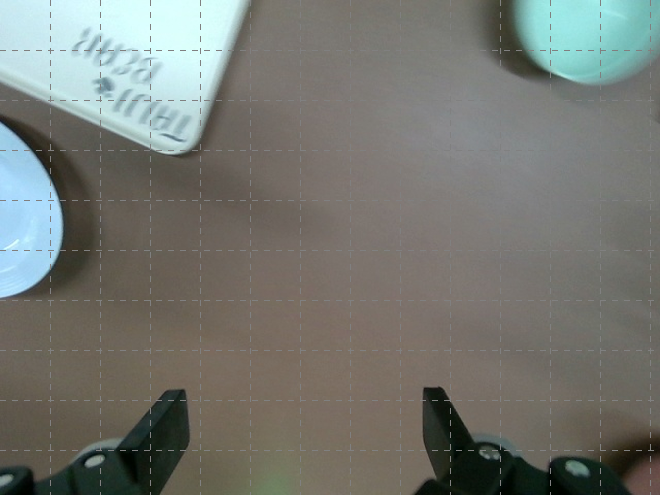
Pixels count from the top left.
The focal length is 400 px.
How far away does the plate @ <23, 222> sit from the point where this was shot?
The camera is separated from the plate @ <23, 222> by 45.2cm.
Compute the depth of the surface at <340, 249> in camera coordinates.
The surface at <340, 249> is at a depth of 47.3cm.
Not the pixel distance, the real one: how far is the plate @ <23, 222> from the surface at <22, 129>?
The vector from the plate @ <23, 222> to the surface at <22, 129> has a length of 10.3cm.
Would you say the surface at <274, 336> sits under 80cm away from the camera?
yes
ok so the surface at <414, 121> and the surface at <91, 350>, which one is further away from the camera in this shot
In this photo, of the surface at <414, 121> and the surface at <91, 350>, the more distant one is the surface at <91, 350>.
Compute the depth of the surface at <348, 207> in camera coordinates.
The camera is separated from the surface at <348, 207> by 45.7cm.
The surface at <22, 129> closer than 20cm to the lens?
no
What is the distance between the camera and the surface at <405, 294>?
Judging by eye, the surface at <405, 294> is 49.2cm from the camera.
